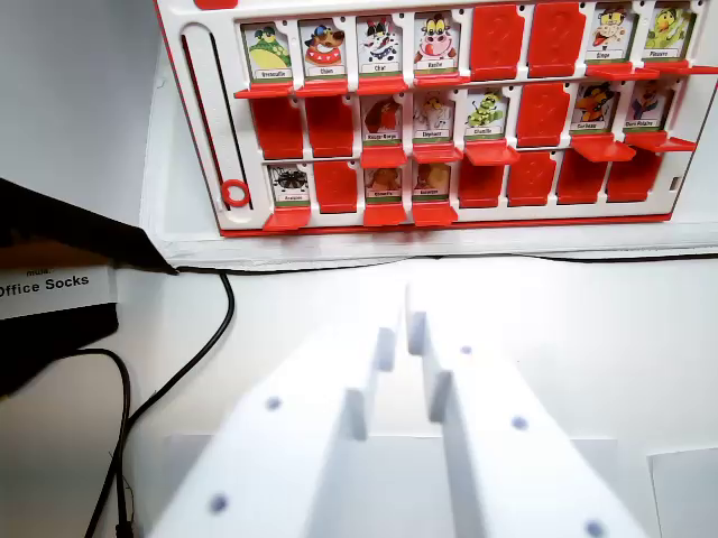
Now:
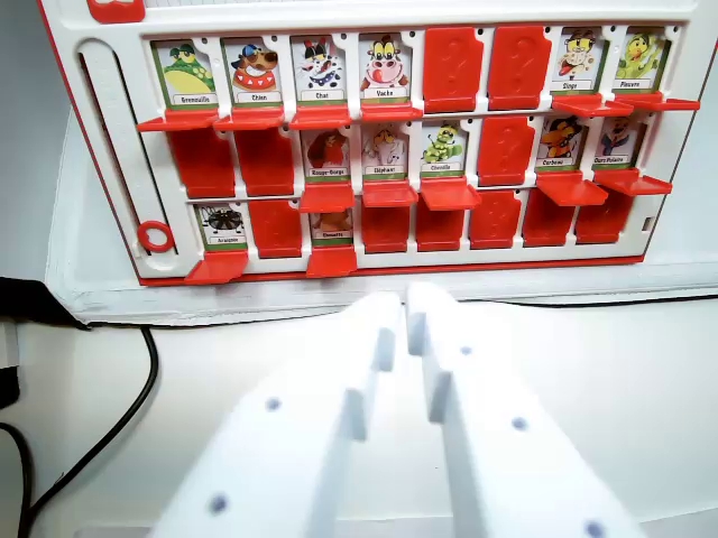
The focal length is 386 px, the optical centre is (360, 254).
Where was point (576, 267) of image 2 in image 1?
[606, 224]
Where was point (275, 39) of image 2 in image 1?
[343, 20]
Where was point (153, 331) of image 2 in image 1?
[229, 275]
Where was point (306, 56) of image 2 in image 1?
[368, 34]
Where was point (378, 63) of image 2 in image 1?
[430, 38]
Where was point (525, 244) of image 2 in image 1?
[559, 202]
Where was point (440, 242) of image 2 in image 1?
[480, 200]
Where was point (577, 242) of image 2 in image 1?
[607, 200]
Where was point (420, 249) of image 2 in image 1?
[461, 206]
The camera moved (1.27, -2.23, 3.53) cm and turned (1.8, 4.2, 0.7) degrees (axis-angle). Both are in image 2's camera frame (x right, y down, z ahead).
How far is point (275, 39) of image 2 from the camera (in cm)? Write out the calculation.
Same point in image 1: (343, 20)
Lens distortion: small
Without the rotation = (343, 20) rotated by (-1.8, -4.2, -0.7) degrees = (312, 35)
Disparity in x = 312 − 275 = 37 px
Pixels from centre = 312 − 360 = -48 px
Depth = (focal length × move right − pixels from centre × move ahead) / disparity = (386 × 1.27 − (-48) × 3.53) / 37 = (490.22 − (-169.44)) / 37 = 659.66 / 37 = 17.8 cm
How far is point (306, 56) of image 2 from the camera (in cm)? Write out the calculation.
Same point in image 1: (368, 34)
Lens distortion: small
Without the rotation = (368, 34) rotated by (-1.8, -4.2, -0.7) degrees = (337, 50)
Disparity in x = 337 − 306 = 31 px
Pixels from centre = 337 − 360 = -23 px
Depth = (focal length × move right − pixels from centre × move ahead) / disparity = (386 × 1.27 − (-23) × 3.53) / 31 = (490.22 − (-81.19)) / 31 = 571.41 / 31 = 18.4 cm
